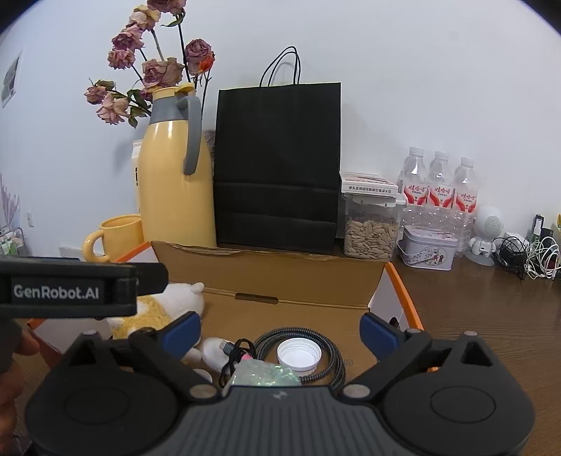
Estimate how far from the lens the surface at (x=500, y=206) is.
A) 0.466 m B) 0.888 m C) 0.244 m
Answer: A) 0.466 m
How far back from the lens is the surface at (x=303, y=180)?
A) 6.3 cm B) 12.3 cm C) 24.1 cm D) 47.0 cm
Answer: D) 47.0 cm
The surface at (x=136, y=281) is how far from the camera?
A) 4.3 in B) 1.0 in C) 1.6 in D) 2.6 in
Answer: A) 4.3 in
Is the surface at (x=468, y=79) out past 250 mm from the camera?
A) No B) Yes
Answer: B) Yes
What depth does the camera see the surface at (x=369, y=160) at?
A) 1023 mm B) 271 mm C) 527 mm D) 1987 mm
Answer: C) 527 mm
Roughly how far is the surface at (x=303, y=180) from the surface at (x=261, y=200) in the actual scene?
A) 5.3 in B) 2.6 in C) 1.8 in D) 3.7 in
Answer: D) 3.7 in
